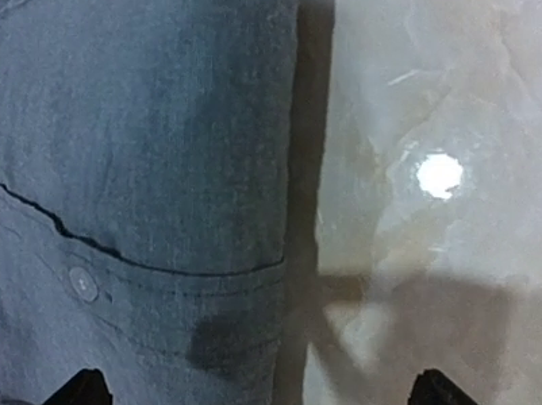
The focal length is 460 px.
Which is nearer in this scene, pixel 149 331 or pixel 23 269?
pixel 149 331

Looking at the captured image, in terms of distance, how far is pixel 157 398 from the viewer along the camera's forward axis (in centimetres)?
12.9

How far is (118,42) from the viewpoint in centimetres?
12.2

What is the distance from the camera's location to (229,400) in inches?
4.97

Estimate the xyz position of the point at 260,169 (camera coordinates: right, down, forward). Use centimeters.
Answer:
(-0.3, -0.8, 11.7)

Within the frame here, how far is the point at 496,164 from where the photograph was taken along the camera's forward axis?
0.109 meters

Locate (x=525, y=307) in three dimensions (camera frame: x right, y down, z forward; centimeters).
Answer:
(6.8, 2.9, 10.9)

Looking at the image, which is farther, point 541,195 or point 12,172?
point 12,172

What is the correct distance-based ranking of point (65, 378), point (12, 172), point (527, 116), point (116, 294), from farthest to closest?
point (65, 378) → point (12, 172) → point (116, 294) → point (527, 116)

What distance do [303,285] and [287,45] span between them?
2.93 inches

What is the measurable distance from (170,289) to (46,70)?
10.0cm

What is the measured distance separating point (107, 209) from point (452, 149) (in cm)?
9.6

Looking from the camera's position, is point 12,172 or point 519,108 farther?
point 12,172

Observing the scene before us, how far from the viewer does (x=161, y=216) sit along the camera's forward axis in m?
0.114

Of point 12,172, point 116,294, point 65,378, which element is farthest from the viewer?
point 65,378

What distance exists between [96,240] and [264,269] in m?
0.049

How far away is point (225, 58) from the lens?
0.107 m

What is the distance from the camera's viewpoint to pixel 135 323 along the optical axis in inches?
4.81

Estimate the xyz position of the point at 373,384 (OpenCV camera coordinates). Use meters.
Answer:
(0.033, 0.058, 0.137)

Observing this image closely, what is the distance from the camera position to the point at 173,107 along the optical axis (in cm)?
10.9

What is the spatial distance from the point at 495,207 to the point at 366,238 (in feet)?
0.125

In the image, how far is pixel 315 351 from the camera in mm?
147

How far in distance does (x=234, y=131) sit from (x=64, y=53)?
82 mm
